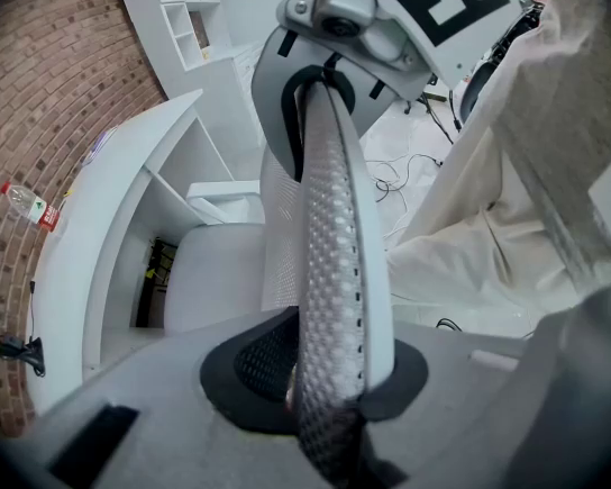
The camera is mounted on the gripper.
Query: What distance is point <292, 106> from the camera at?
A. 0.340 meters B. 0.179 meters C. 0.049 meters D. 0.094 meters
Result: D
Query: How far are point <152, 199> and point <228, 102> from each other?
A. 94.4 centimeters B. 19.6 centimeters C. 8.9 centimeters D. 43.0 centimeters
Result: A
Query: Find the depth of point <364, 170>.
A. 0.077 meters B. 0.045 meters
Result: A
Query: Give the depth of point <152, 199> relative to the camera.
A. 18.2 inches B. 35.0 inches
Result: A
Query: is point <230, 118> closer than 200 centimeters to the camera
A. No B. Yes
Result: B
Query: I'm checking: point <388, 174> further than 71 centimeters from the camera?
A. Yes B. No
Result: A
